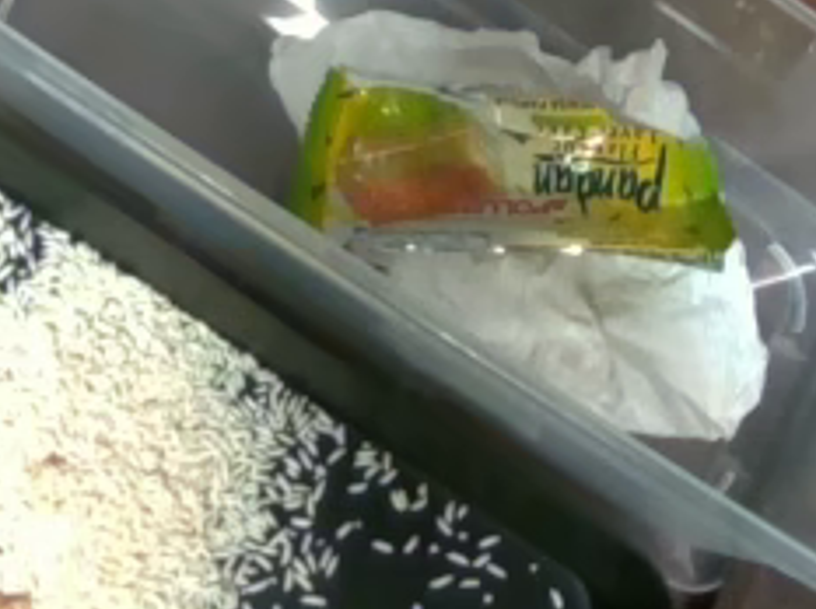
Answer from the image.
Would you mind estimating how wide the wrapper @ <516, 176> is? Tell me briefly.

The wrapper @ <516, 176>: about 0.048 m.

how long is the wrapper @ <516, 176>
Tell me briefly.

0.130 m or so.

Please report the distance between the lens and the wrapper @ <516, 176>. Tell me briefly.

Looks like 0.348 m.

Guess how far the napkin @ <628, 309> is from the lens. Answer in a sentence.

The camera is 0.356 m from the napkin @ <628, 309>.

